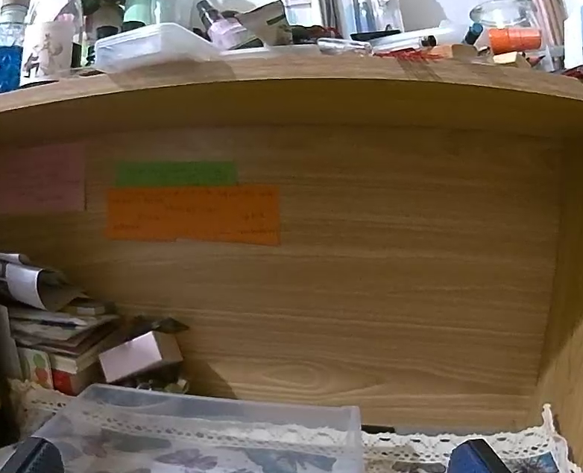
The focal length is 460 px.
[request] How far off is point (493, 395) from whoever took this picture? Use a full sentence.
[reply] From the viewpoint of this photo, point (493, 395) is 0.490 meters away.
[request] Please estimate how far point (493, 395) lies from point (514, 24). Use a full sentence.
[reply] The straight-line distance between point (493, 395) and point (514, 24) is 0.406 meters.
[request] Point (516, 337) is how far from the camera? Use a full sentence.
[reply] Point (516, 337) appears at a camera distance of 0.481 meters.
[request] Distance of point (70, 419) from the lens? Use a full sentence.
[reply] From the lens, point (70, 419) is about 0.350 meters away.
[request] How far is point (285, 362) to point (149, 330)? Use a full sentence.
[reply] From point (285, 362) to point (149, 330) it is 0.160 meters.
